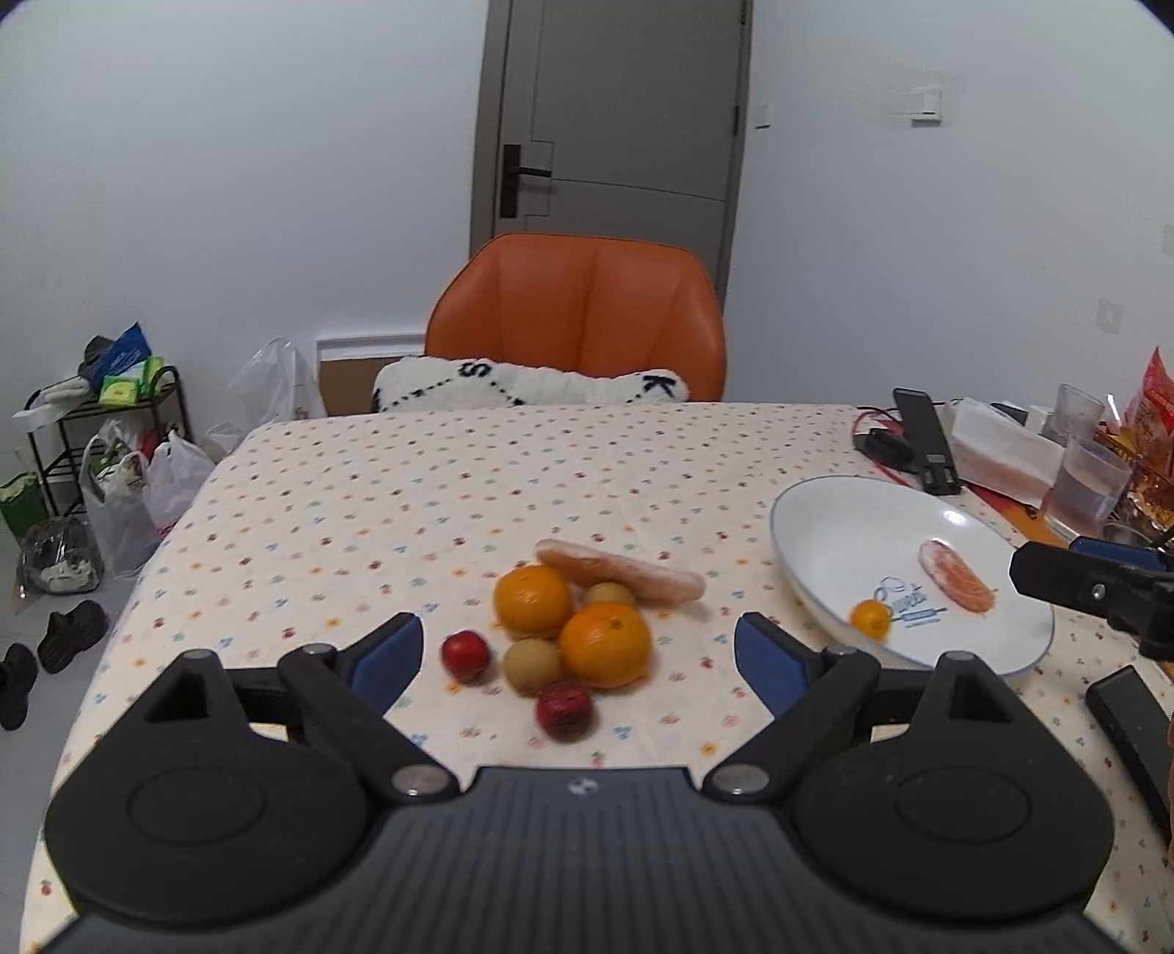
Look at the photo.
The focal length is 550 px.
Would it be a mistake to say the small orange fruit at pixel (605, 643) is smaller than the dark red fruit at pixel (462, 654)?
Yes.
A person faces the camera. To push the peeled citrus segment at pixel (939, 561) toward the small orange fruit at pixel (605, 643), which way should they slide it, their left or right?
Right.
Suppose the right arm holds the dark red fruit at pixel (462, 654) and the left arm holds the small orange fruit at pixel (605, 643), each across its width. Which arm has its fingers farther apart, right arm or left arm?
Left arm.
To move the peeled citrus segment onto the spot of the dark red fruit at pixel (462, 654) by the shortest path, which way does it go in the image, right or left?
Left.
